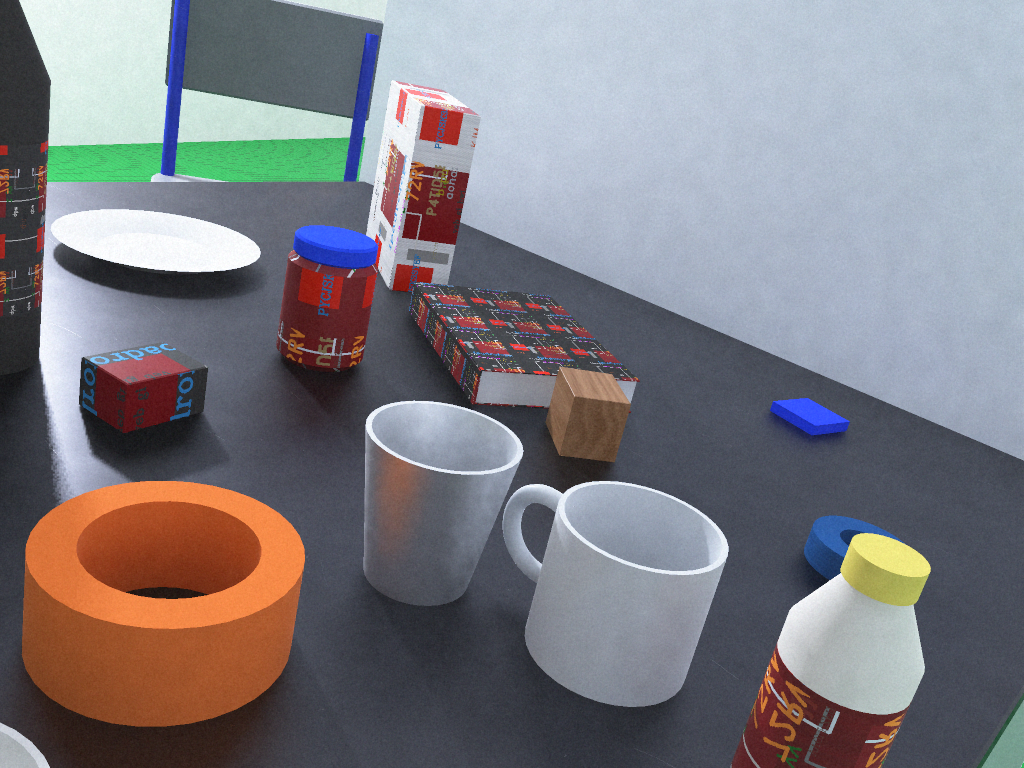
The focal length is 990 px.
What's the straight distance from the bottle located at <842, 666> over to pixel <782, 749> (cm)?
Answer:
4.7 cm or so.
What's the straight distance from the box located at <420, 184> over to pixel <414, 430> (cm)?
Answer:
46.5 cm or so.
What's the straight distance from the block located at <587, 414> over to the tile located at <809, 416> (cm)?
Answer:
27.3 cm or so.
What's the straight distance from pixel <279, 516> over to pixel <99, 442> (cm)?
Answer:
18.5 cm or so.
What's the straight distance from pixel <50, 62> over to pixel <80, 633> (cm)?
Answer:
406.3 cm or so.
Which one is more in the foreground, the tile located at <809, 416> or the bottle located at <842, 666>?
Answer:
The bottle is closer to the camera.
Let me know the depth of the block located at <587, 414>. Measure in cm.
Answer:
Its depth is about 70.5 cm.
